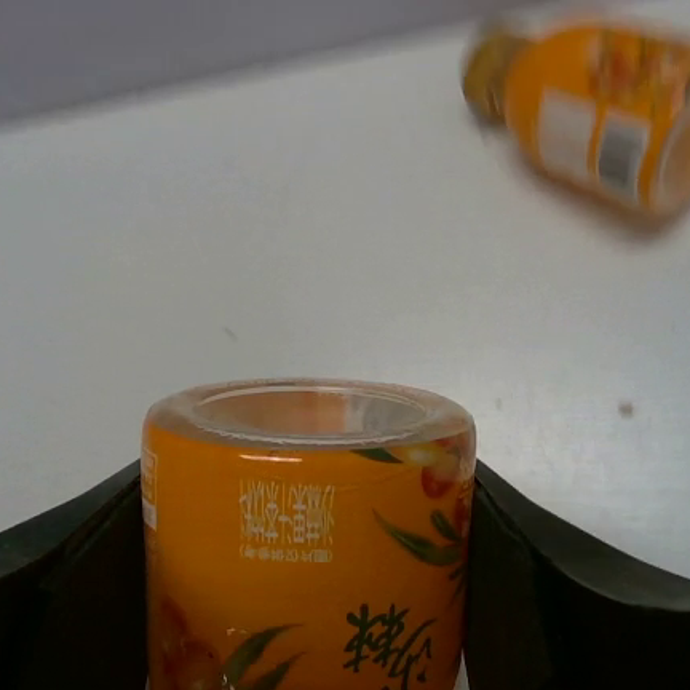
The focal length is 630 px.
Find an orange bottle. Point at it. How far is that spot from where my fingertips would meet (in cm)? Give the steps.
Where the fingertips would meet: pixel (314, 462), depth ≈ 14.9 cm
Orange bottle: pixel (310, 607), depth ≈ 9.2 cm
Forward = object depth − fingertip depth = 9.2 − 14.9 = -5.7 cm
Right of the fingertips ≈ 0.2 cm
Down from the fingertips ≈ 1.5 cm
Total distance = √(forward² + right² + down²) = √((-5.7)² + 0.2² + 1.5²) = 5.9 cm
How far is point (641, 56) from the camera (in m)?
0.243
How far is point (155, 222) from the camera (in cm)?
39.0
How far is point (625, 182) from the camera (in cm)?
25.6
